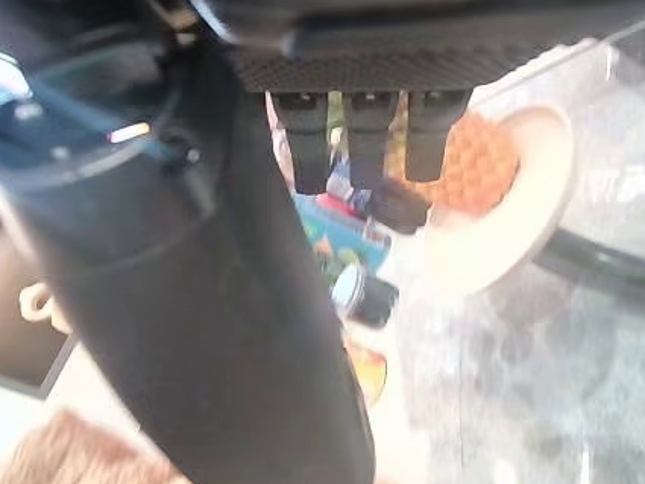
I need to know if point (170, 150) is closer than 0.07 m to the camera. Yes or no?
Yes.
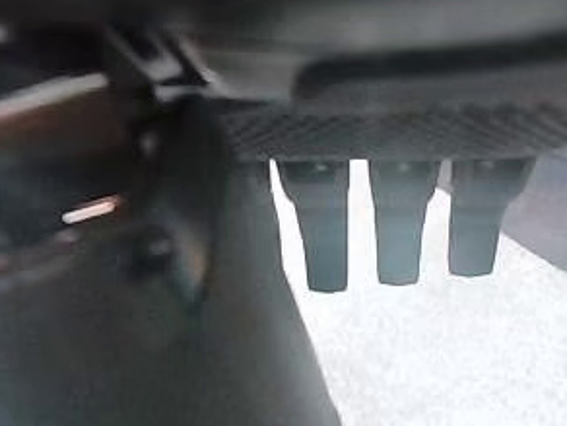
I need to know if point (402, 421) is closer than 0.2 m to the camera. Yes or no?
No.
